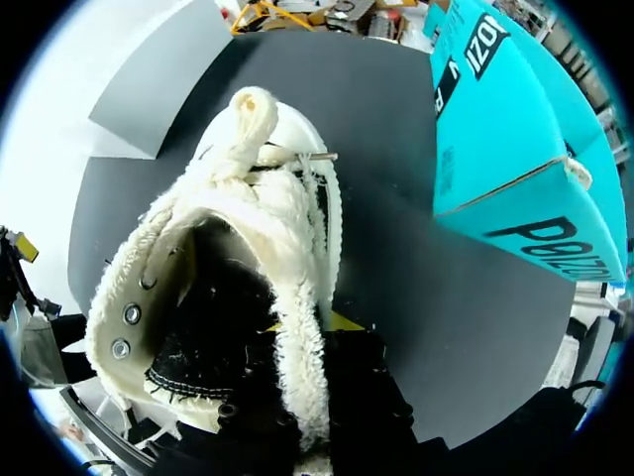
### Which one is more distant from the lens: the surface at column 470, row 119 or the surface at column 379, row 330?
the surface at column 379, row 330

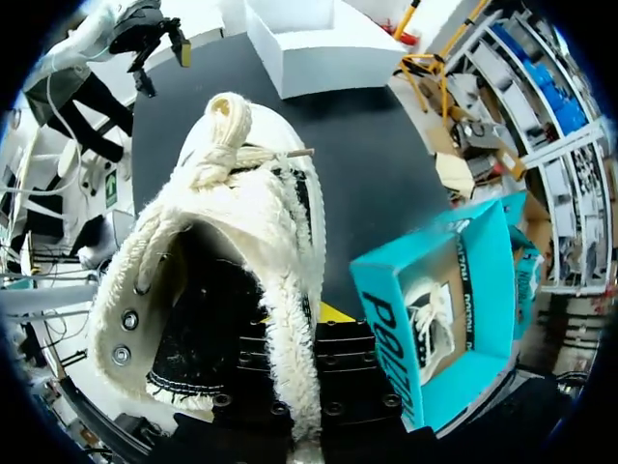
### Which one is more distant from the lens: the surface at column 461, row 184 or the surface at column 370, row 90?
the surface at column 461, row 184

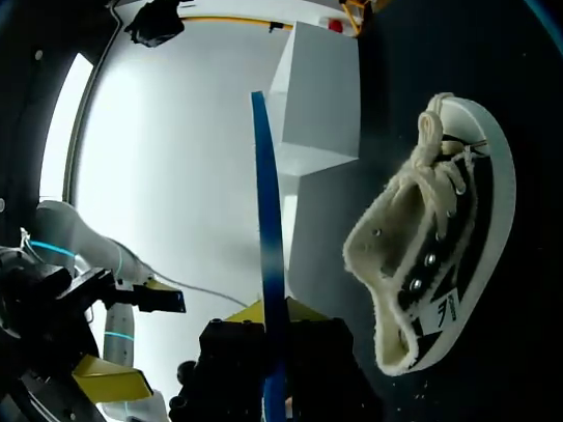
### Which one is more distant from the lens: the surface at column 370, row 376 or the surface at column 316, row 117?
the surface at column 316, row 117

